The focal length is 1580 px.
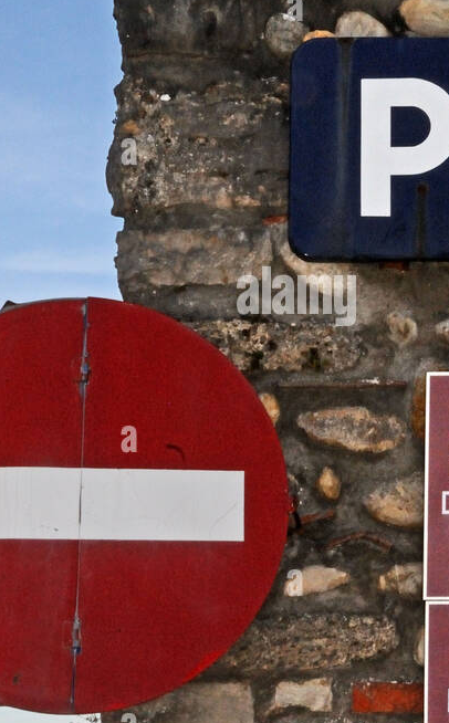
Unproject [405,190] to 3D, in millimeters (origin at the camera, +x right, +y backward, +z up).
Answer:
(409, -3558, 387)

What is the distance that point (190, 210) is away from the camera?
3653 mm

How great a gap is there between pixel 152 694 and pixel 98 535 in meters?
0.36

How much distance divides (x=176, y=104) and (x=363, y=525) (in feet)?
3.49

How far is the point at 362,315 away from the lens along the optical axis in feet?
11.7

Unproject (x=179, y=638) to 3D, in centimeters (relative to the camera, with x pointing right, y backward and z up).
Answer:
(-10, -338, -59)

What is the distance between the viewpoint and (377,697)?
11.4ft

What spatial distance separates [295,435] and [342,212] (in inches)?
20.2

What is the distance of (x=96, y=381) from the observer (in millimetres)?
3450

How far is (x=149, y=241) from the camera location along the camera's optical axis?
144 inches

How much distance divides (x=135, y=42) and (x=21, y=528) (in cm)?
116

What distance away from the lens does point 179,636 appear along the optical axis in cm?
338

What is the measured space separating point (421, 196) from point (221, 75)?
0.55 metres

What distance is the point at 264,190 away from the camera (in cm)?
363

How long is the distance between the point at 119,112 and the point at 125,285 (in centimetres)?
41

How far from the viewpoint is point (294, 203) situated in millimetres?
3578

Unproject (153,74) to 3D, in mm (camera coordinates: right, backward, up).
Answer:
(-166, -3695, 671)

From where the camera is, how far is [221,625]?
339 centimetres
